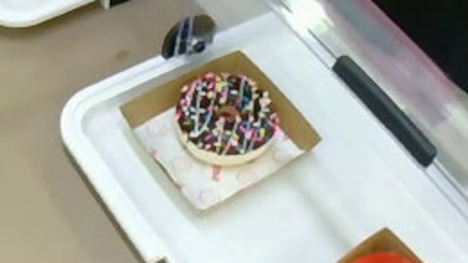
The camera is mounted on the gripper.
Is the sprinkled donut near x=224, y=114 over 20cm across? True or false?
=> false
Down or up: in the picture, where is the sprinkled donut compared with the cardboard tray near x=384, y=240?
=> up
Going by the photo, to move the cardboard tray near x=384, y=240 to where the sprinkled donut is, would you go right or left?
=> left
